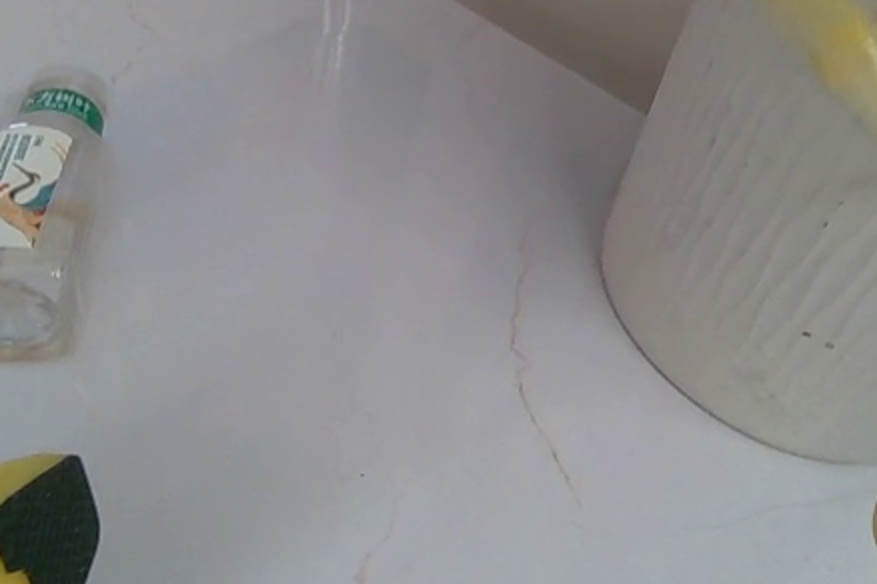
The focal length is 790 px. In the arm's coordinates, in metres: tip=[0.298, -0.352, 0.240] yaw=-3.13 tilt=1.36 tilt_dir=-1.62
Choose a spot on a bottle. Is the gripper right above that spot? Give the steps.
Bottle: at (13, 227)
Going straight down, the gripper lands: below the image
Gap right in the image ≈ -0.150 m
Gap up in the image ≈ 0.185 m
Image right, in the arm's axes = (cos(yaw), sin(yaw)) = (cos(-3.13), sin(-3.13)) = (-1.000, -0.012)
Image up, in the arm's axes = (-sin(yaw), cos(yaw)) = (0.012, -1.000)
Move = gap right × image right + gap up × image up = -0.150 × (-1.000, -0.012) + 0.185 × (0.012, -1.000) = (0.152, -0.183) m
Goal = tip + move = (0.298, -0.352) + (0.152, -0.183) = (0.450, -0.535) m
Distance to move = √(0.152² + (-0.183)²) = 0.238 m
Lined up (within 0.02 m)? 0.238 ≥ 0.02, so no
